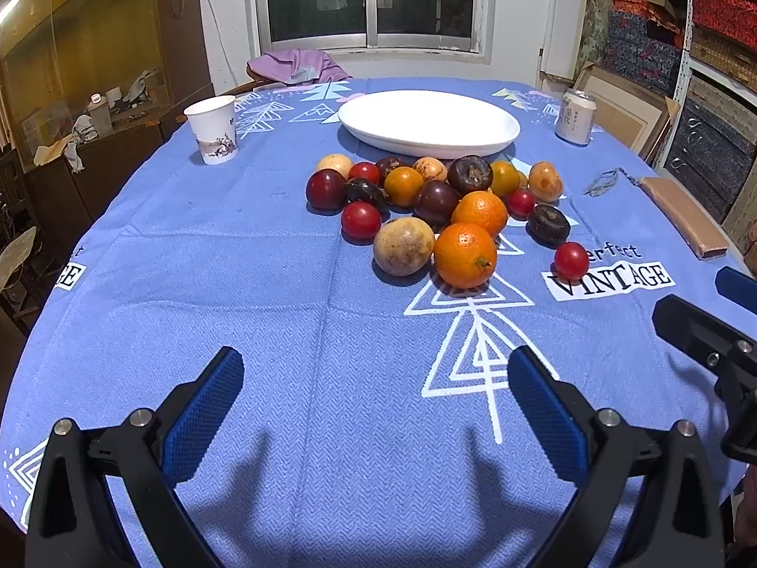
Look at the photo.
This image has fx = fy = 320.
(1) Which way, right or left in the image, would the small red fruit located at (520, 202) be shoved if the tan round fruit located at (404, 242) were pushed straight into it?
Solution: right
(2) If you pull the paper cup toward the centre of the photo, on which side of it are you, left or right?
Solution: right
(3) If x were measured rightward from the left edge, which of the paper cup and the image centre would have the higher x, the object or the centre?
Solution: the centre
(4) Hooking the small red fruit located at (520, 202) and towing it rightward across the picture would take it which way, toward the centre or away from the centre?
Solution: away from the centre
